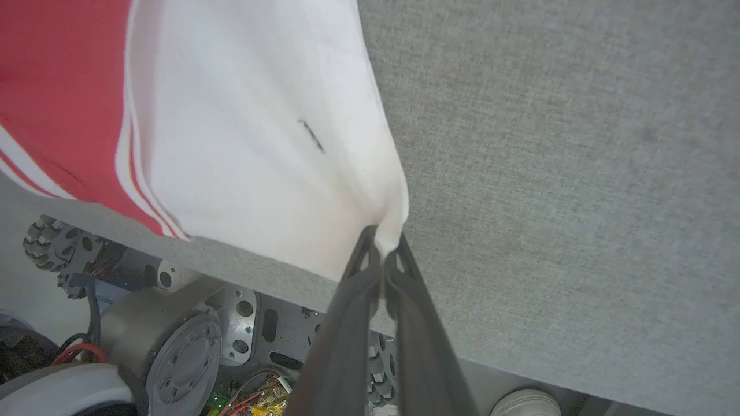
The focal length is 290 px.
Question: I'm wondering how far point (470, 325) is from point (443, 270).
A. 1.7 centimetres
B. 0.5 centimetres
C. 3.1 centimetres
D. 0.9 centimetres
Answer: C. 3.1 centimetres

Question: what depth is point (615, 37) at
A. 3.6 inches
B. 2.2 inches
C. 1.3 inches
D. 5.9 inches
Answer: A. 3.6 inches

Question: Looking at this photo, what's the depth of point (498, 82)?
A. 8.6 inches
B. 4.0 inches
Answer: B. 4.0 inches

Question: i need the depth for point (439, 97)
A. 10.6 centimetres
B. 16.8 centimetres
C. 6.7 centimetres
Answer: A. 10.6 centimetres

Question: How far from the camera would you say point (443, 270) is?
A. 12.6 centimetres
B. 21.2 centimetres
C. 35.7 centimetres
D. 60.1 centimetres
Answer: A. 12.6 centimetres

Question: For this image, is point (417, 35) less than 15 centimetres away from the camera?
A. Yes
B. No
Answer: A. Yes

